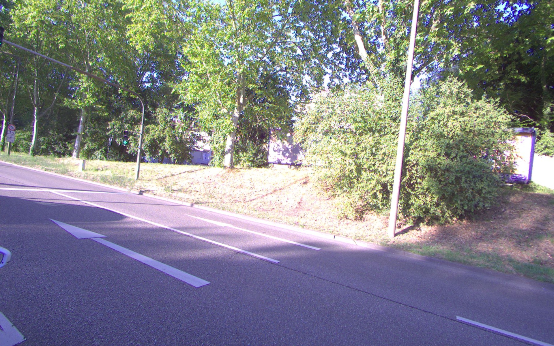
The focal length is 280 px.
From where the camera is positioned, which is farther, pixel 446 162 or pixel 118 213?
pixel 446 162

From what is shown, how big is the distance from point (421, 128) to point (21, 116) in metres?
88.8

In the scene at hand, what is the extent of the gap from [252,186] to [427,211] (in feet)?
29.1

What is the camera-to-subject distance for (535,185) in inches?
593

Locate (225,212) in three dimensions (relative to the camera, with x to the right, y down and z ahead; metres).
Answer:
(-2.08, 1.19, 11.13)

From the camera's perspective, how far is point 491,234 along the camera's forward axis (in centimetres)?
964

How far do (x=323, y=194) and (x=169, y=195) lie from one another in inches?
295

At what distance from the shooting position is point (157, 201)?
41.0 ft

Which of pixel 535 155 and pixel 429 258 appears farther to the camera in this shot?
pixel 535 155

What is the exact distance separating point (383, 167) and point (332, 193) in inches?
161

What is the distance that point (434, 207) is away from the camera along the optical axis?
9785mm

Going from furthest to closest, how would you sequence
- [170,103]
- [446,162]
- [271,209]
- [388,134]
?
[170,103], [271,209], [388,134], [446,162]

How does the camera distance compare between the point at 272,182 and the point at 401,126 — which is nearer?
the point at 401,126

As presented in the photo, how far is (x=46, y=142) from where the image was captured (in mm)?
44372

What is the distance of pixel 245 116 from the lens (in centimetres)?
2496

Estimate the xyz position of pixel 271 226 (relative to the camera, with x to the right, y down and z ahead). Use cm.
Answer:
(-24, 149, 958)

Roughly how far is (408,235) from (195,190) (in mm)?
10696

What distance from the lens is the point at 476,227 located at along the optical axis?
10.2m

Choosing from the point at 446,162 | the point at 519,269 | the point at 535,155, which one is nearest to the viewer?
the point at 519,269

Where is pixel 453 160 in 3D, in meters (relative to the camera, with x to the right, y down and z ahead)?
(6.54, -0.72, 10.62)

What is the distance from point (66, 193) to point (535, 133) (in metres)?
22.3

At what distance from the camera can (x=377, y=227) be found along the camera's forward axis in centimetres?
1027

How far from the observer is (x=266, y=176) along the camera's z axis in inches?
691
